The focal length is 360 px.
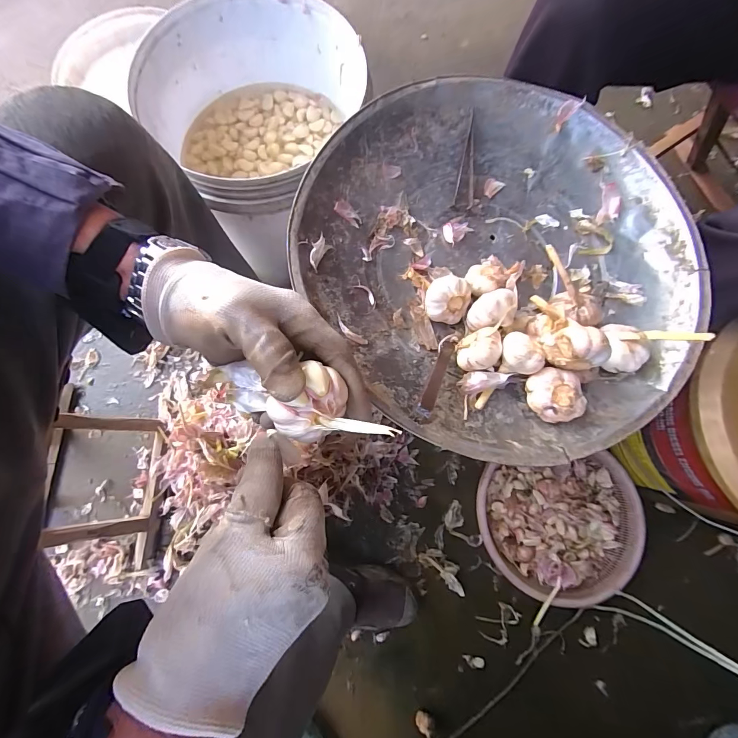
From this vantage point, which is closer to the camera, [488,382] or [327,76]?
[488,382]

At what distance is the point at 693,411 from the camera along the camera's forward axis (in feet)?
1.503

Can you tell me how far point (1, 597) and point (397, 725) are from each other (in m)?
0.644

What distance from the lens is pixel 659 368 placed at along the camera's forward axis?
0.358m

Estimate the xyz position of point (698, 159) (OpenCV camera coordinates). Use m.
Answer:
(0.738, -0.471, 0.821)

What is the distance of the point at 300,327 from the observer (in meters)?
0.246

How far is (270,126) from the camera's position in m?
0.578

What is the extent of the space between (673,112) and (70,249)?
4.097ft

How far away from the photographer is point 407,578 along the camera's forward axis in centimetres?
66.5

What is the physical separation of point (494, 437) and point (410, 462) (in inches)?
15.14

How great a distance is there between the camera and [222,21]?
0.491 meters

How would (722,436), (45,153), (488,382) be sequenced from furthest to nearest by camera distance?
(722,436) → (488,382) → (45,153)

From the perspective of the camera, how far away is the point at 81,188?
0.750 feet

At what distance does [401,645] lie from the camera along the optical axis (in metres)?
0.651

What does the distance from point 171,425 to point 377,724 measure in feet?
2.062

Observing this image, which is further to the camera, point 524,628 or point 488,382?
point 524,628

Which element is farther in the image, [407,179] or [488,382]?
[407,179]

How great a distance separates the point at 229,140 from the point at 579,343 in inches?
23.41

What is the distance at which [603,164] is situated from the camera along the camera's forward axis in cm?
41.2

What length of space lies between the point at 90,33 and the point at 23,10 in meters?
0.596

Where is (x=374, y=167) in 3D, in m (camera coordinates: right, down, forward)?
(0.005, -0.228, 0.401)

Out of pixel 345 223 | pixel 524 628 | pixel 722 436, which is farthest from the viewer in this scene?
pixel 524 628

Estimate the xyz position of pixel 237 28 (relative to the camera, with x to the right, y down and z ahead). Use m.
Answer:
(-0.192, -0.498, 0.507)
